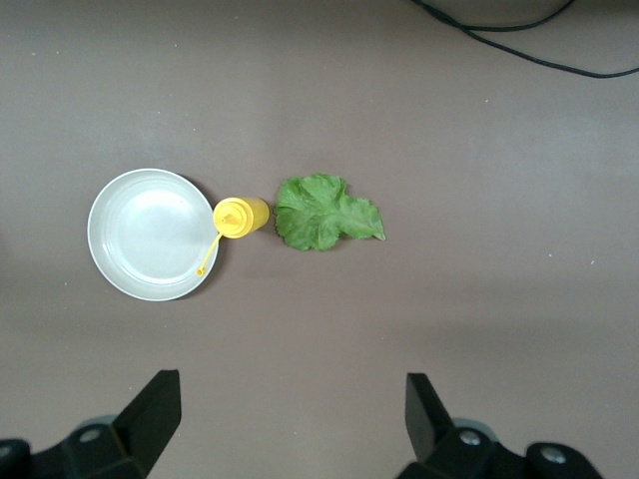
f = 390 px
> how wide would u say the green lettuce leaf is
14.3 centimeters
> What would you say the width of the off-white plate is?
19.2 centimeters
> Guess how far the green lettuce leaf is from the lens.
56.0 centimeters
